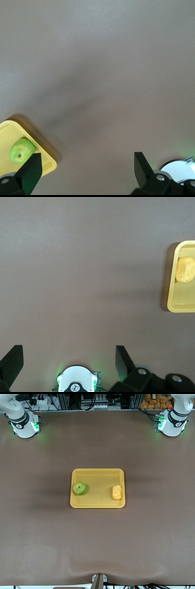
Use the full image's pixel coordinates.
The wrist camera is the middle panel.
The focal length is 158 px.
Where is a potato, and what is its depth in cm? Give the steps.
Position in the image: (185, 269)
Endpoints: (184, 283), (188, 256)
Size in the image = √((188 − 184)² + (283 − 256)²) = 27 px
Actual size ≈ 9.2 cm
Distance from the camera = focal length × actual size ÷ size in the image = 158 × 9.2 ÷ 27 = 53.8 cm
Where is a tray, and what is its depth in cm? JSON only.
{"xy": [172, 305], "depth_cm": 60.5}
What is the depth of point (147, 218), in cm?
52.7
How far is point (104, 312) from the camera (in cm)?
62.8
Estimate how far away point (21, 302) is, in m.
0.63
